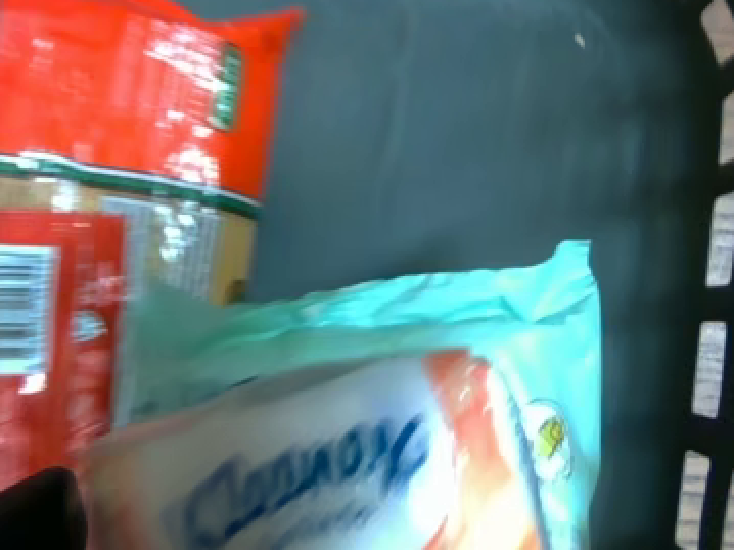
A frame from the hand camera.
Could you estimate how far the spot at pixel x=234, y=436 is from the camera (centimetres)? Roughly 8.2 cm from the viewpoint.
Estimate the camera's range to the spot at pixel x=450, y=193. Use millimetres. It's about 211 mm away.
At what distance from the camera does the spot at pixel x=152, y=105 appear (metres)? 0.190 m from the camera.
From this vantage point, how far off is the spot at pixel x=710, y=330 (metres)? 0.177 m, roughly.
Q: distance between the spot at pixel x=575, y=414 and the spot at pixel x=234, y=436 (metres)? Just about 0.053 m.
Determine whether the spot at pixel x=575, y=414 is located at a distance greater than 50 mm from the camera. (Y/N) Y.
